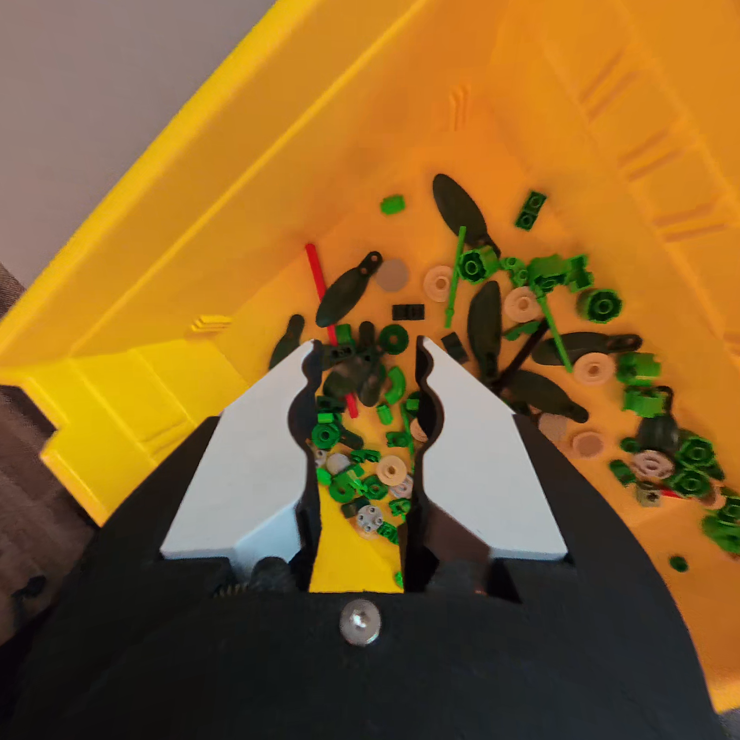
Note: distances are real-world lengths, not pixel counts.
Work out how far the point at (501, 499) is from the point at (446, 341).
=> Approximately 118 millimetres
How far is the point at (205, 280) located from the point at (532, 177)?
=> Approximately 152 millimetres
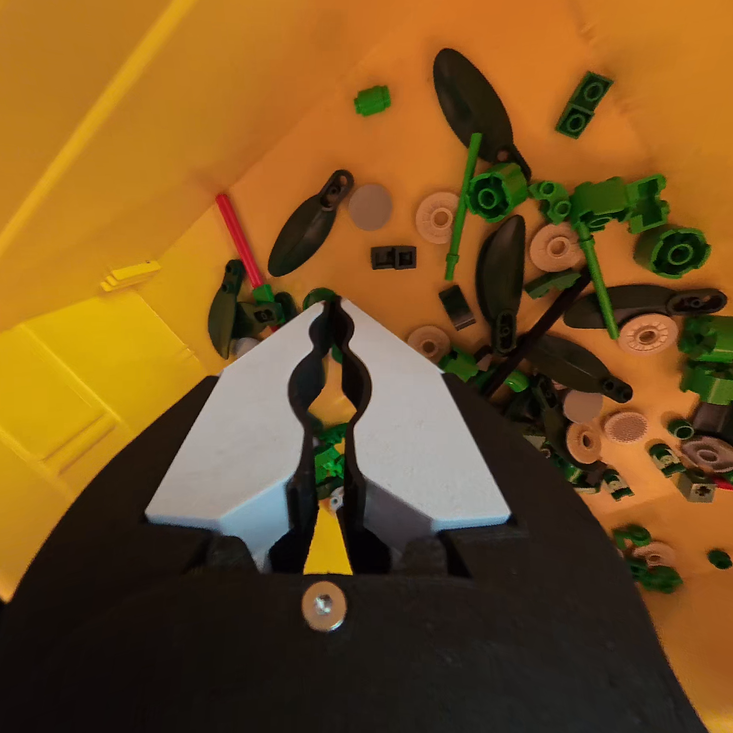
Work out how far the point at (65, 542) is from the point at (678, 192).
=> Approximately 175 millimetres
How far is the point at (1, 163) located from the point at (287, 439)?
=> Approximately 72 millimetres
